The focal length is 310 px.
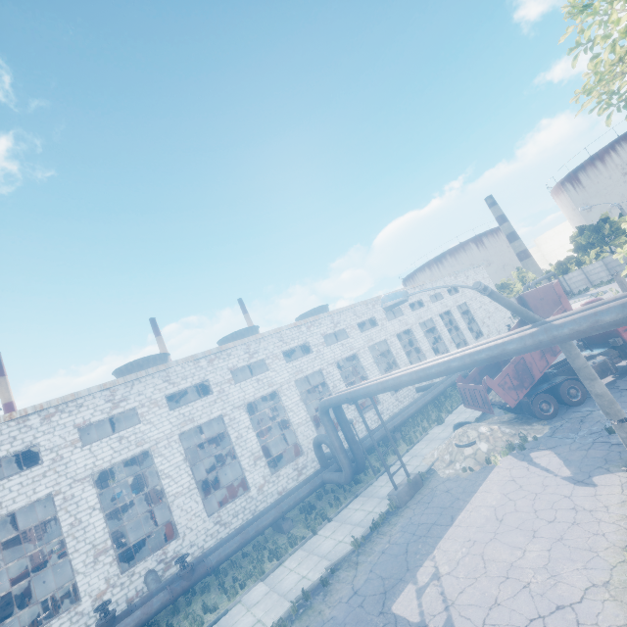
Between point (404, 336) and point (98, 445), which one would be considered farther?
point (404, 336)

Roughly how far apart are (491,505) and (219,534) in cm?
1514

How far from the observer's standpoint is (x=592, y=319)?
7355 mm

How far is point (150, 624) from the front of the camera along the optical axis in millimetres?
13148

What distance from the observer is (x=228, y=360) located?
22734 mm

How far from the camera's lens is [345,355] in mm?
28531

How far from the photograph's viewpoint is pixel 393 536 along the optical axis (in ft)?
39.2

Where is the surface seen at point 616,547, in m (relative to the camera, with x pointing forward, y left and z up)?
(7.59, -7.34, -5.65)

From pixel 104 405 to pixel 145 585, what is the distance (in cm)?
945

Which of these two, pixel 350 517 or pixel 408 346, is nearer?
pixel 350 517

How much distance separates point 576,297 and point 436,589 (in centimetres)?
5914

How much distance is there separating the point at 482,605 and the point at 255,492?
50.7ft

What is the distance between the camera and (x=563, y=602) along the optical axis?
6922mm

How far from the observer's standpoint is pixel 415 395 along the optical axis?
31172 millimetres

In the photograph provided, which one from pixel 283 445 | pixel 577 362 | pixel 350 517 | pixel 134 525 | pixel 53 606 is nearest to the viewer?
pixel 577 362

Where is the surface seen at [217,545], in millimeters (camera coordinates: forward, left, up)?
(15391, 4689, -11375)

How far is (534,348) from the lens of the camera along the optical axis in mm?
8430

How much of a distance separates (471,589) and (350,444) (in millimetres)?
9090

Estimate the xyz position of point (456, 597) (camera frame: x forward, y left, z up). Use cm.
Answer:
(823, -374, -745)

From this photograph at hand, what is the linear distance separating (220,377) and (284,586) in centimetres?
1279

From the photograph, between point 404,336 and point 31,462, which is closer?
point 31,462

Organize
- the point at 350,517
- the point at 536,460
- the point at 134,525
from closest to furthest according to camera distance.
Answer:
the point at 536,460, the point at 350,517, the point at 134,525

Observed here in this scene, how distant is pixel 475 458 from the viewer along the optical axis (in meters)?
14.4
